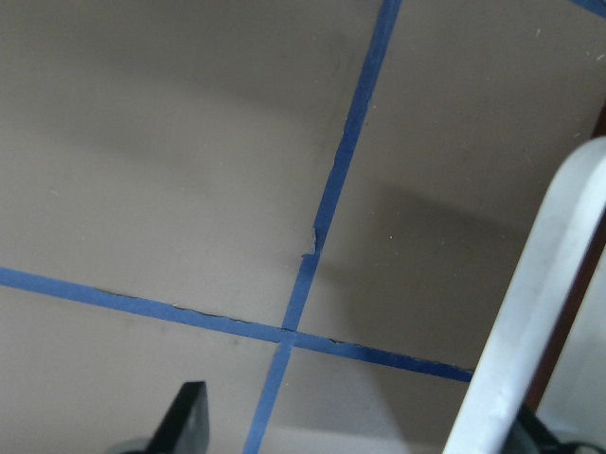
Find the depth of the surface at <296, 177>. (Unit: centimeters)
24.8 cm.

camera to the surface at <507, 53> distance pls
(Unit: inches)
10.0 in.

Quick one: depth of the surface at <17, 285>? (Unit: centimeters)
23.5 cm.

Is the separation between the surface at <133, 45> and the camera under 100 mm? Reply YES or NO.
NO.

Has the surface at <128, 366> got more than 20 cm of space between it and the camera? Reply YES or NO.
YES.

